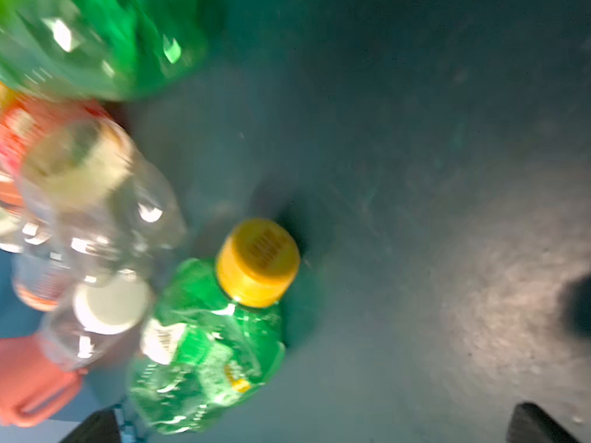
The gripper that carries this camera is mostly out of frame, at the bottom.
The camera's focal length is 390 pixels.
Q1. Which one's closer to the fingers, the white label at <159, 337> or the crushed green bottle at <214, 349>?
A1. It would be the crushed green bottle.

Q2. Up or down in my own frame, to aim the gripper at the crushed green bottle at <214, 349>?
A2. It's down.

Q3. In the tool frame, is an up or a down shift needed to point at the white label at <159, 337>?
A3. Move the gripper down.

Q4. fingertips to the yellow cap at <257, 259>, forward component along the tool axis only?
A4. The yellow cap at <257, 259> is 2.6 inches ahead.

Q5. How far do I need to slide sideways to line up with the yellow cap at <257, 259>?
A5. It comes to 0.6 inches left.

